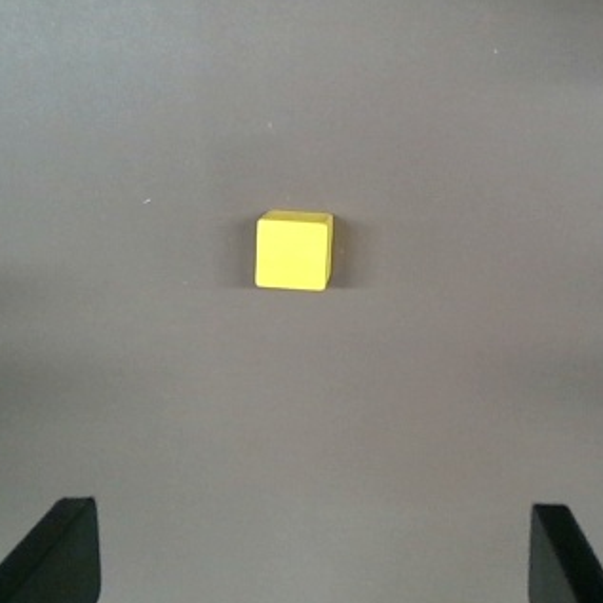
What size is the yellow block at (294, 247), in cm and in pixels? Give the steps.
True span ≈ 5.5 cm
Endpoints: (292, 287), (296, 211)
Span in pixels = √((296 − 292)² + (287 − 211)²) = 76 px
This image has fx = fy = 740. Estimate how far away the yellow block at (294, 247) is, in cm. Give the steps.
Distance = focal length × true span ÷ span in pixels = 740 × 5.5 ÷ 76 = 53.6 cm
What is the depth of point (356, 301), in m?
0.577
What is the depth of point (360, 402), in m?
0.594
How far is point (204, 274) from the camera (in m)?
0.576
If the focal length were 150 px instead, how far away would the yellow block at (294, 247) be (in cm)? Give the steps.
Distance = focal length × true span ÷ span in pixels = 150 × 5.5 ÷ 76 = 10.9 cm
